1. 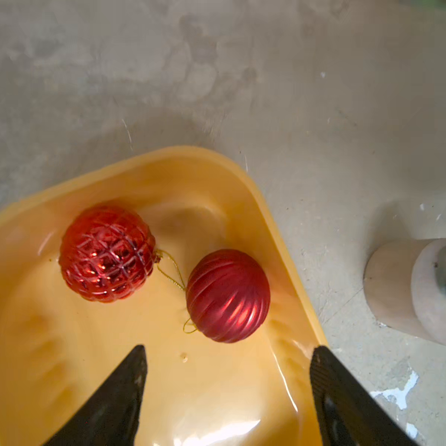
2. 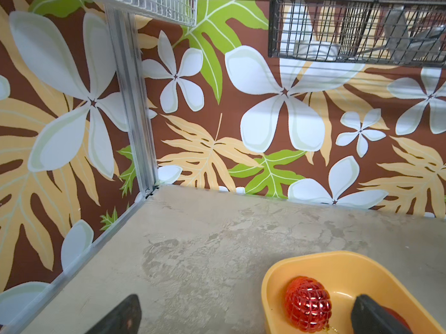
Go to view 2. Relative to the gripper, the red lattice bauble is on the right.
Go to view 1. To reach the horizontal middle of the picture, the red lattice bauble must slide right.
